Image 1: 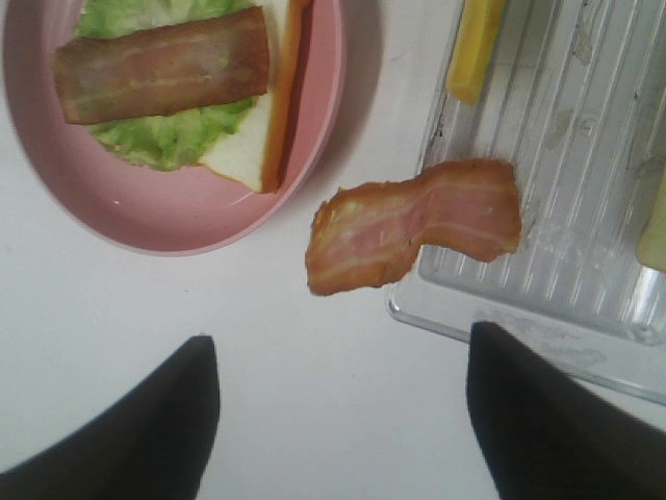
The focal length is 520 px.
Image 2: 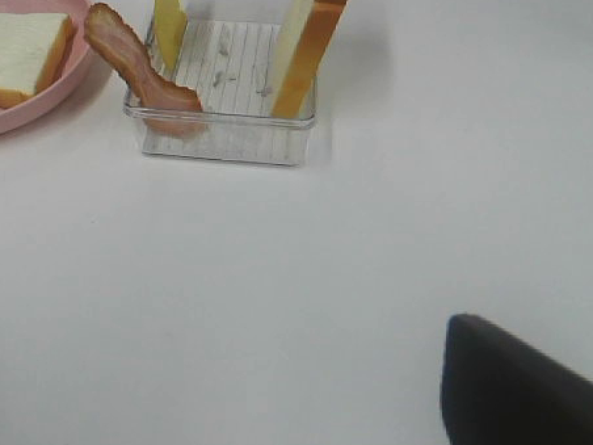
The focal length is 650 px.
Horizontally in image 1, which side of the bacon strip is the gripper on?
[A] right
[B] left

B

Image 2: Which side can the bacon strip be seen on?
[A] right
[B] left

B

